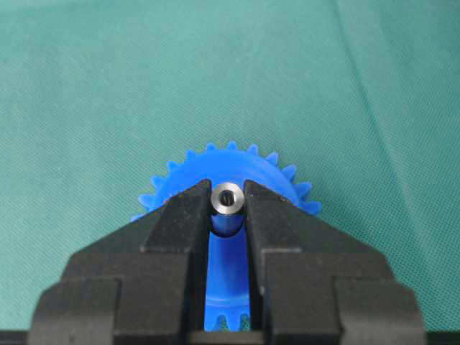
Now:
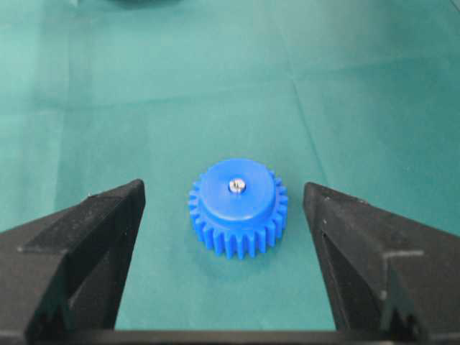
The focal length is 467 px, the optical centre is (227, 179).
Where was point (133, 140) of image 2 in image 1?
[37, 87]
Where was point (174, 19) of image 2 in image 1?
out of view
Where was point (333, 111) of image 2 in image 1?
[397, 24]
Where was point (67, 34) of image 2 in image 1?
out of view
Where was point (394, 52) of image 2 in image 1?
out of view
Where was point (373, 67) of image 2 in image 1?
out of view
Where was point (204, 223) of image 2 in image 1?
hidden
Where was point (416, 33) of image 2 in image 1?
out of view
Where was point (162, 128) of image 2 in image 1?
[89, 61]
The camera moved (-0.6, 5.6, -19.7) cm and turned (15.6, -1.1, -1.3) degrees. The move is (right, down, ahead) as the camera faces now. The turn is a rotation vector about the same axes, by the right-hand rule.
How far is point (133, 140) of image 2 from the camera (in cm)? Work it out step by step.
Match in image 1: (37, 87)
Lens distortion: small
Without the rotation = (37, 87) rotated by (-15.6, 1.1, 1.3) degrees = (51, 212)
Disparity in x = 51 - 133 = -82 px
Pixels from centre = 51 - 227 = -176 px
Depth = (focal length * move right - pixels from centre * move ahead) / disparity = (467 * (-0.6) - (-176) * (-19.7)) / (-82) = (-280.2 - 3467.2) / (-82) = -3747.4 / (-82) = 45.7 cm
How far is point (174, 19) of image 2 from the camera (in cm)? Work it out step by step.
Match in image 1: out of view, so can't triangulate
Estimated depth: about 56.8 cm
